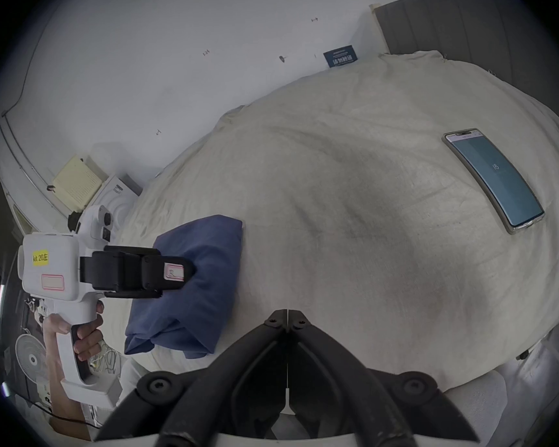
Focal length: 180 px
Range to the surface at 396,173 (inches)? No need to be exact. 7
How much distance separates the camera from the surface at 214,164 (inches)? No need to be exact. 20
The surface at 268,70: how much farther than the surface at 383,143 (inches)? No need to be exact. 23
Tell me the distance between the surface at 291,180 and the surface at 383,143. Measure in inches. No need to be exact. 6
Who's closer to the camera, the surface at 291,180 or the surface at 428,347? surface at 428,347
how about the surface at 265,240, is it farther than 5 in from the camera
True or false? true
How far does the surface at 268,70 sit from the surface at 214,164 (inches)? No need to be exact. 30
